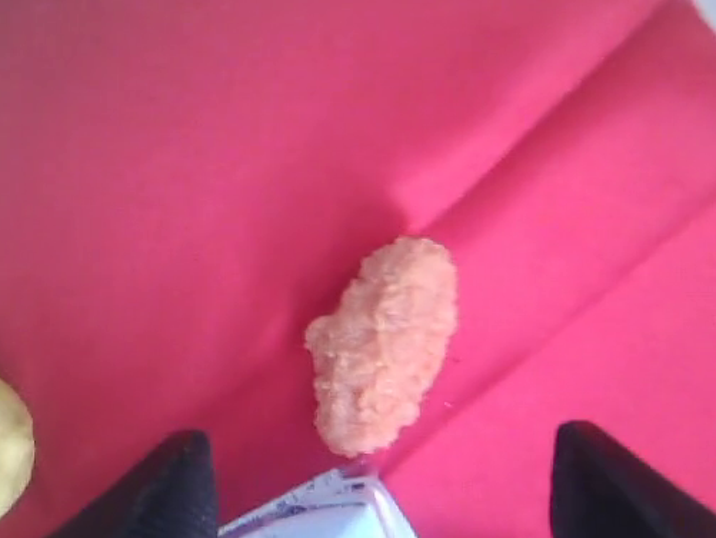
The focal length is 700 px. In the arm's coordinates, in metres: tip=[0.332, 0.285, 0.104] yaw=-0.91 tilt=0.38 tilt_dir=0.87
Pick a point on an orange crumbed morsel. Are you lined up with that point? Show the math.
Orange crumbed morsel: pixel (385, 346)
Going straight down, the gripper lands at: (397, 395)
Gap right in the image ≈ -0.004 m
Gap up in the image ≈ 0.014 m
Image right, in the arm's axes = (cos(yaw), sin(yaw)) = (cos(-0.91), sin(-0.91)) = (0.614, -0.790)
Image up, in the arm's axes = (-sin(yaw), cos(yaw)) = (0.790, 0.614)
Move = gap right * image right + gap up * image up = -0.004 * (0.614, -0.790) + 0.014 * (0.790, 0.614) = (0.009, 0.012) m
Goal = tip + move = (0.332, 0.285) + (0.009, 0.012) = (0.341, 0.297) m
Distance to move = sqrt(0.009^2 + 0.012^2) = 0.015 m
Lined up (within 0.02 m)? 0.015 < 0.02, so yes
